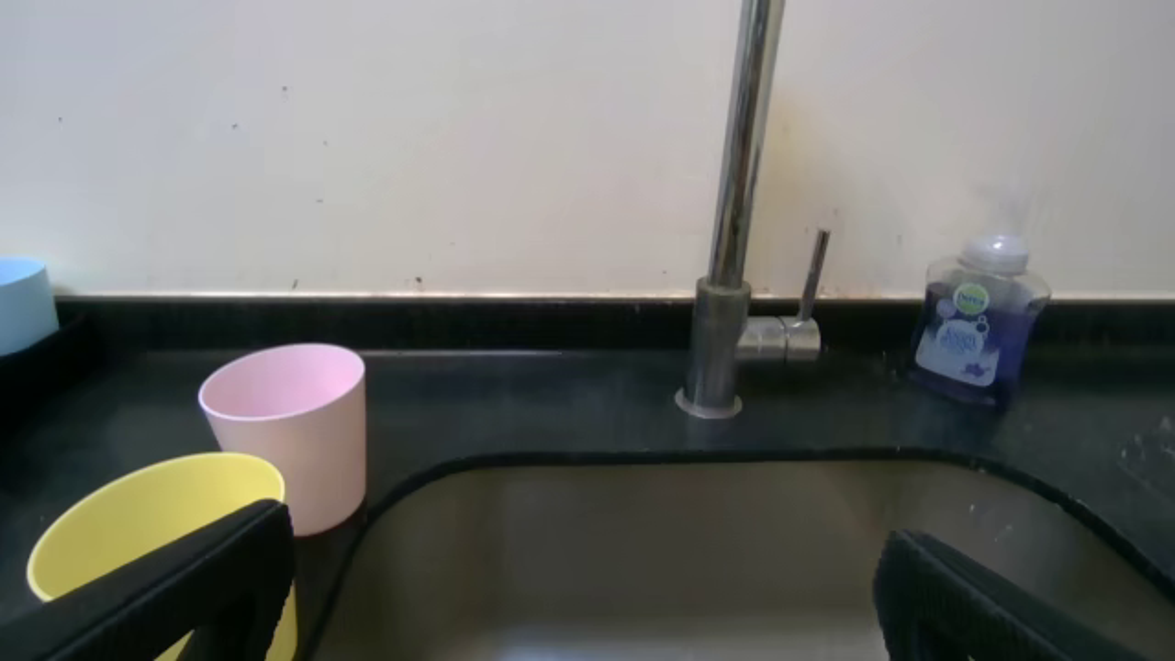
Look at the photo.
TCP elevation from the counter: 0.174 m
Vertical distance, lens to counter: 0.248 m
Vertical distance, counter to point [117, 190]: 0.128 m
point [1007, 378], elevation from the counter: 0.016 m
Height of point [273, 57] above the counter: 0.220 m
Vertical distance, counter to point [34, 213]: 0.110 m
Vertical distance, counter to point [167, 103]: 0.190 m
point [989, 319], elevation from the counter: 0.063 m
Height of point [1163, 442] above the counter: 0.000 m
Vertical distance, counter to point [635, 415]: 0.000 m
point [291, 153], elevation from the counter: 0.156 m
